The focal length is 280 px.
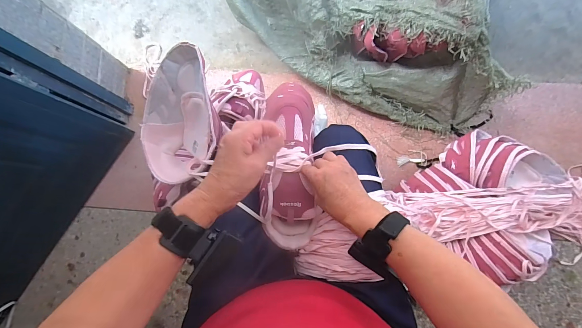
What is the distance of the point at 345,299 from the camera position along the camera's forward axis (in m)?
0.367

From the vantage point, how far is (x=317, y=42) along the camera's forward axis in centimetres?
84.8

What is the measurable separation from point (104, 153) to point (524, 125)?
1.378 meters

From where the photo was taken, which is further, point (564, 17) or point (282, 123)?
point (564, 17)

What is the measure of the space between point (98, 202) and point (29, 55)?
46.8 centimetres

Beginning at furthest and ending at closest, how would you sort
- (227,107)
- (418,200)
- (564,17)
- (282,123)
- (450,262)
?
1. (564,17)
2. (418,200)
3. (227,107)
4. (282,123)
5. (450,262)

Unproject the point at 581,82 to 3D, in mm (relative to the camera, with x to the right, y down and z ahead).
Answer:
(1071, -301, 1037)

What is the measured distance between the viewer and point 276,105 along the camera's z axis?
48.7cm

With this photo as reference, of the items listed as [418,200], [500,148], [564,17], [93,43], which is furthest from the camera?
[564,17]

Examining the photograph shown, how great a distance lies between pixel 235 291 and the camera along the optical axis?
17.22 inches

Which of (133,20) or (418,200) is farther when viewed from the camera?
(133,20)

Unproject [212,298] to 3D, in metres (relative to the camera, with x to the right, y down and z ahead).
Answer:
(-0.122, 0.208, 0.437)

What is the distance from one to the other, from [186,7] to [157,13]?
120 millimetres

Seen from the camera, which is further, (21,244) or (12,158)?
(21,244)

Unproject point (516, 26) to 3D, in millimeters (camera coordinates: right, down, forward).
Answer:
(878, -533, 1095)

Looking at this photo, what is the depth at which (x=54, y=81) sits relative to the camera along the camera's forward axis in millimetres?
699

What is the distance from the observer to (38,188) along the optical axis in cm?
75.9

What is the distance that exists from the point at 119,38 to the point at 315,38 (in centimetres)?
79.0

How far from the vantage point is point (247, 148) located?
32.0 cm

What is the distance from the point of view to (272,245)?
1.562 feet

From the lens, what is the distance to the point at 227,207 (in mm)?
310

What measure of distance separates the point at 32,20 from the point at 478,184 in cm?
119.8

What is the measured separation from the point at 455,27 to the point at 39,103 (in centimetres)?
98.2
